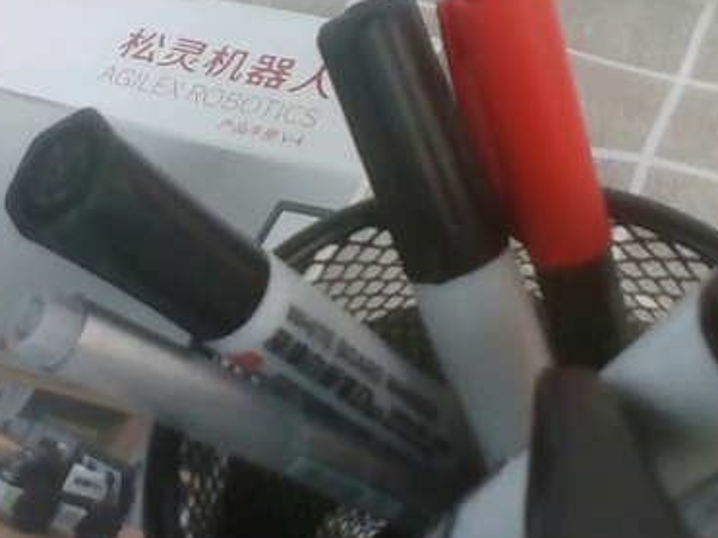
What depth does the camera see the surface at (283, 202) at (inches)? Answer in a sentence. Its depth is about 11.0 in.
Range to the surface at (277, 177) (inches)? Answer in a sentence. Its depth is about 11.2 in.
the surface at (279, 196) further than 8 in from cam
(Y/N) Y
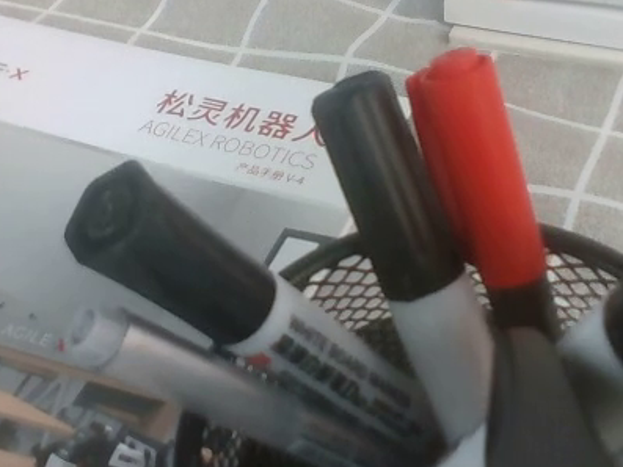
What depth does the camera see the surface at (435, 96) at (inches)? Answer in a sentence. Its depth is about 6.0 in.
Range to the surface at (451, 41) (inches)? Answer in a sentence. Its depth is about 14.0 in.
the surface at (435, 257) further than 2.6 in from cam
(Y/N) Y
